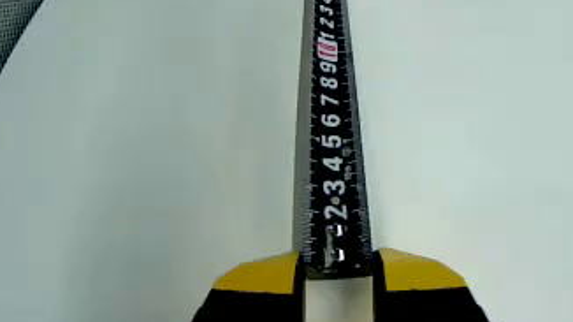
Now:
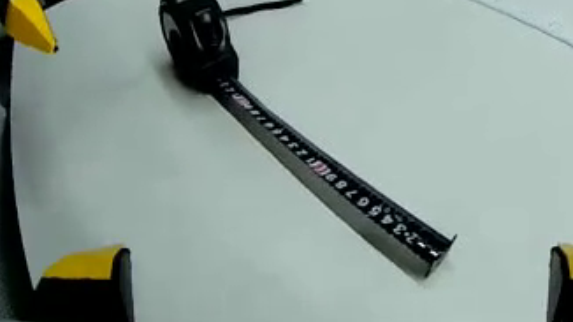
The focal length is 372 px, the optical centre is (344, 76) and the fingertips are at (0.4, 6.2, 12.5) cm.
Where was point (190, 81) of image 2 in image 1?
out of view
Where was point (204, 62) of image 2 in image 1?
out of view
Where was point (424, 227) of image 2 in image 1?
[358, 208]
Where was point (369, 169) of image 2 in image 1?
[378, 85]
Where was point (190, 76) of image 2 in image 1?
out of view
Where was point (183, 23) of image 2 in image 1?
out of view
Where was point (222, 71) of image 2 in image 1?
out of view
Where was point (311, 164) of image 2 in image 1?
[322, 40]
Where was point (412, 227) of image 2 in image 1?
[348, 197]
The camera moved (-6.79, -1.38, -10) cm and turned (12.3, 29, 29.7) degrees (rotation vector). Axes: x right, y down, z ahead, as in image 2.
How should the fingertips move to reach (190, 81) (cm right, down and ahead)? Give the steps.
Match in image 1: out of view, so can't triangulate
Estimated depth: about 33.3 cm
Right of the camera: about -14.6 cm
Down from the camera: about 0.5 cm
Offset = (right, down, depth) - fingertips = (-14.6, 0.5, 33.3) - (0.4, 6.2, 12.5) = (-15.0, -5.7, 20.8) cm
If I closed now, would that point be between the fingertips? no
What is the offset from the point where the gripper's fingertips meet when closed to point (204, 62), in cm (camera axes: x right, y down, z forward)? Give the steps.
Match in image 1: out of view, so can't triangulate
Estimated depth: about 30.9 cm
Right of the camera: about -12.2 cm
Down from the camera: about -1.2 cm
Offset = (right, down, depth) - fingertips = (-12.2, -1.2, 30.9) - (0.4, 6.2, 12.5) = (-12.6, -7.4, 18.4) cm
If I closed now, would that point be between the fingertips? no
